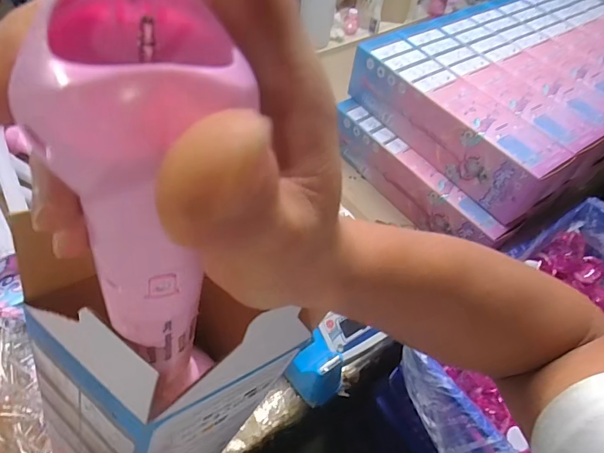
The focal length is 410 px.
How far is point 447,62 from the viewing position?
779 millimetres

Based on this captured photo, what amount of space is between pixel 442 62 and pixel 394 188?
25.4 centimetres

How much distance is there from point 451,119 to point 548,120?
16.1 centimetres

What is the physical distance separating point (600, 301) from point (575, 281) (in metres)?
0.051

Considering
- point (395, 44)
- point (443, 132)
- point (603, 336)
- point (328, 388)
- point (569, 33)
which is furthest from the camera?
point (569, 33)

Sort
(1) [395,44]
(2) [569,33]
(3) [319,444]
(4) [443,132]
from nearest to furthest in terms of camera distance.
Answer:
(4) [443,132] < (1) [395,44] < (2) [569,33] < (3) [319,444]

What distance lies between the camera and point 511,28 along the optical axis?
2.921 feet

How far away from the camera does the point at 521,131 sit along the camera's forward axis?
66.7 centimetres

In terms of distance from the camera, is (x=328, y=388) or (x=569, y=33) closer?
(x=328, y=388)

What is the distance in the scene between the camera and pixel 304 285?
0.127 metres

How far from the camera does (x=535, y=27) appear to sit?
906mm

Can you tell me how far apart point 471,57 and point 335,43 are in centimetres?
56.4

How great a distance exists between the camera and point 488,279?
0.215 meters

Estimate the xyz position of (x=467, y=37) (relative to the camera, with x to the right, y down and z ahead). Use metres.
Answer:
(0.341, -0.390, 0.847)

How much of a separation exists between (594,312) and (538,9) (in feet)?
3.261

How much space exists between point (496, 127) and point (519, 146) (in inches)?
1.86

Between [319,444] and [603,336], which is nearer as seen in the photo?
[603,336]

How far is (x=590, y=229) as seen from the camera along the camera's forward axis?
2.519ft

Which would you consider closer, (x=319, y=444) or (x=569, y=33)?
(x=569, y=33)

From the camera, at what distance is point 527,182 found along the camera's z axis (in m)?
0.614

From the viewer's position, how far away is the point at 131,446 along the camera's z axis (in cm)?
21.7

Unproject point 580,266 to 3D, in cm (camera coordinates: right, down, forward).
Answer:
(51.4, 7.4, 75.6)

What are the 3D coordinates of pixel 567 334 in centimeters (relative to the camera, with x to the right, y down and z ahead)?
(15.2, 6.2, 23.5)
